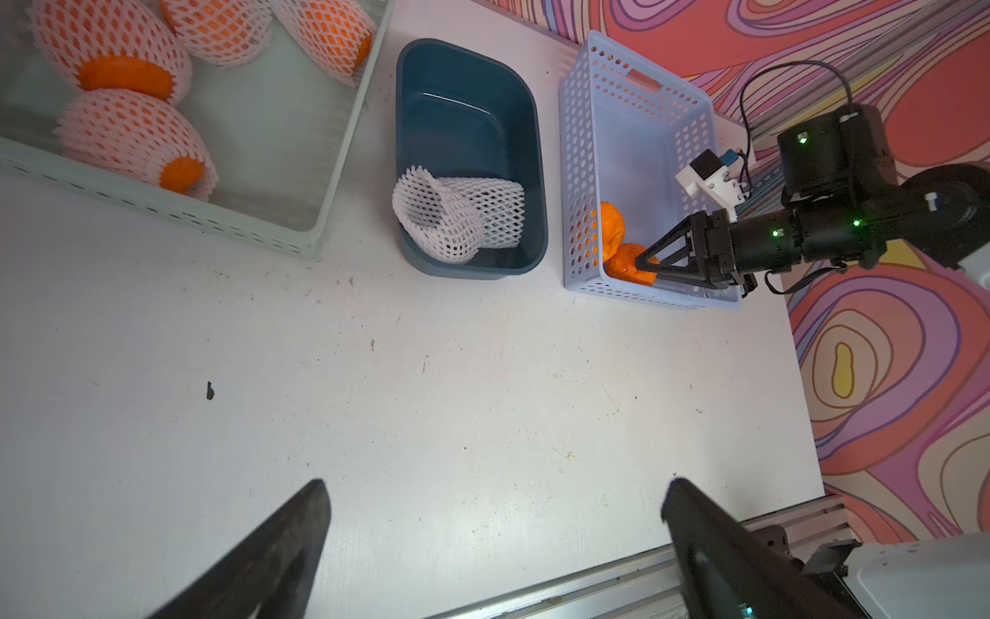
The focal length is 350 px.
Q: For the next grasp on the netted oranges at (122, 140), shift left or shift right? Return JSON.
A: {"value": "left"}
Q: How far forward is the netted oranges at (122, 140), measured from the fingertips along where the gripper points? Measure in mm. Return JSON.
A: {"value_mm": 190}
Q: Per the end effector's camera, does it need to go up or down to point at the netted oranges at (122, 140)? Return JSON.
A: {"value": "up"}
